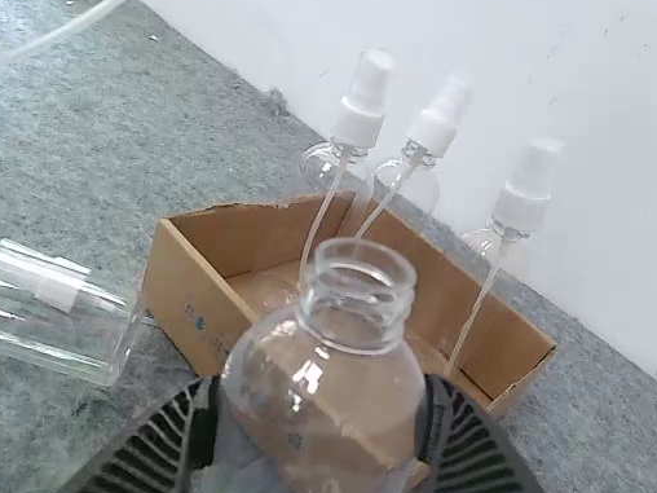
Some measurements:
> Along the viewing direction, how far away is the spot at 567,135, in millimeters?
444 millimeters
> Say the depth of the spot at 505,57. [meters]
0.460 meters
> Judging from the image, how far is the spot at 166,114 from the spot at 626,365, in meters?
0.411 meters
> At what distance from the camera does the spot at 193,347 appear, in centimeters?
26.8 centimeters
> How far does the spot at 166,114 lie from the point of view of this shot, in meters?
0.486 meters
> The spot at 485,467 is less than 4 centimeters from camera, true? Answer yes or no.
No
